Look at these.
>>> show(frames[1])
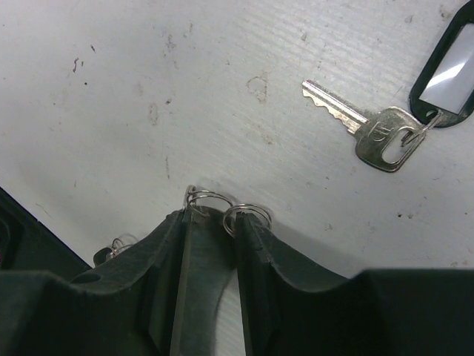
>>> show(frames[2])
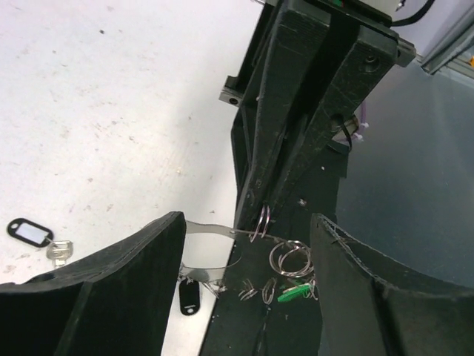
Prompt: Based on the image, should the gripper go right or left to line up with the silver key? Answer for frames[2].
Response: left

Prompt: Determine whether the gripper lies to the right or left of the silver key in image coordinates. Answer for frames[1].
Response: left

